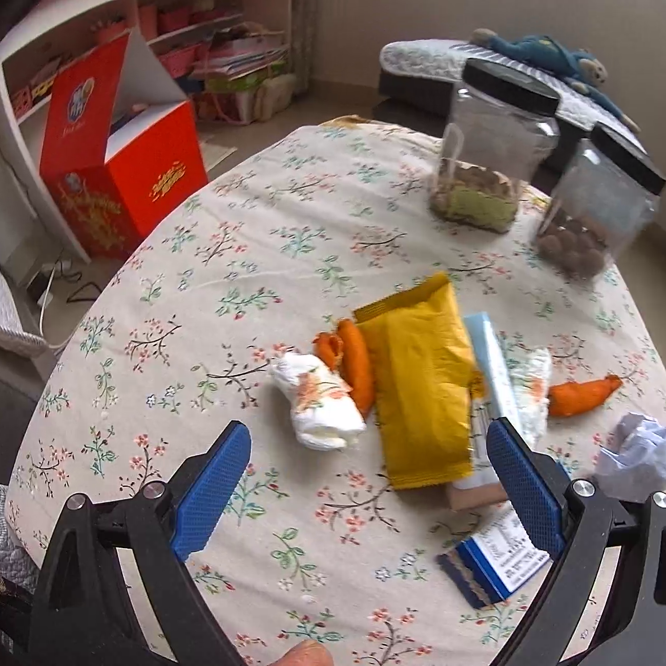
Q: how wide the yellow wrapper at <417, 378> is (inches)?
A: I'd estimate 2.7 in.
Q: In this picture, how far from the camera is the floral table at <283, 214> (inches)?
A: Roughly 11.4 in from the viewpoint.
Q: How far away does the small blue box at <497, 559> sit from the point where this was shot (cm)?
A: 14.8 cm.
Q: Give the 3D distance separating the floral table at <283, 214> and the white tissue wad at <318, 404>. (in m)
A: Around 0.208 m, point to point.
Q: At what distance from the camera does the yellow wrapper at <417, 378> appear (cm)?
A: 18.4 cm, roughly.
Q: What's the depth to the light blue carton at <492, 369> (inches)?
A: About 6.9 in.
